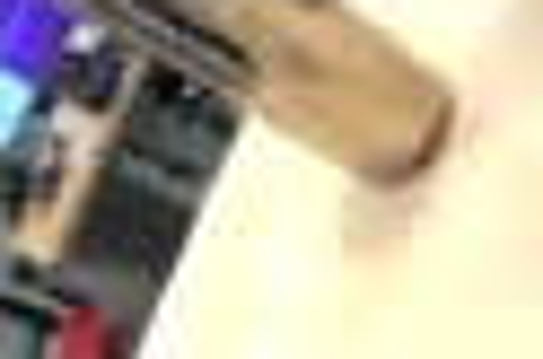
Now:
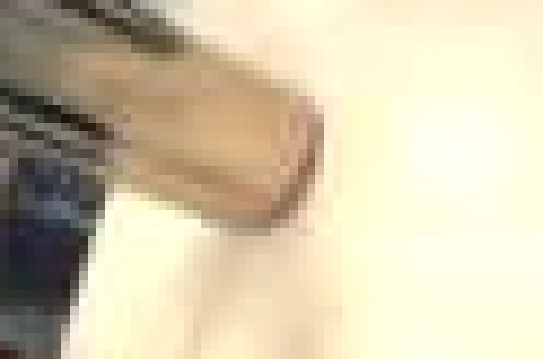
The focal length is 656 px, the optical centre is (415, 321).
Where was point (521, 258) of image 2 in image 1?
out of view
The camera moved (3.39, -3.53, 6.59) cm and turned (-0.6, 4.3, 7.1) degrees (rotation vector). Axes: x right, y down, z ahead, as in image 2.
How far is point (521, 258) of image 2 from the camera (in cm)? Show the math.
Match in image 1: out of view, so can't triangulate
Depth by eye ≈ 23.2 cm
